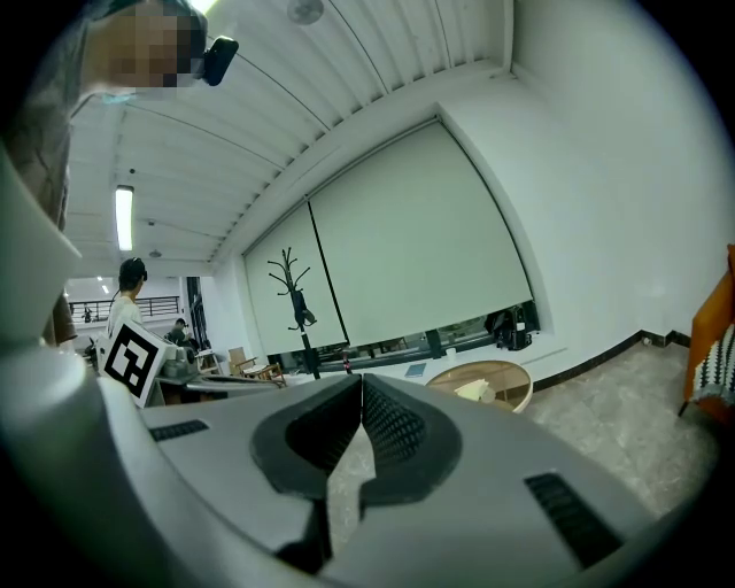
Q: Could you estimate how far pixel <289, 210> is from the camera?
A: 2.14m
Q: Could you estimate how far pixel <446, 157> is from the camera?
A: 1.26m
Q: Could you estimate how far pixel <400, 153> is from the camera?
A: 1.45m
Q: Could you estimate how far pixel <350, 267> is from the camera?
A: 1.77m
Q: Could you estimate how far pixel <270, 253> is from the camera?
A: 2.39m
Q: Could you estimate how far pixel <234, 237> is from the camera?
A: 2.37m
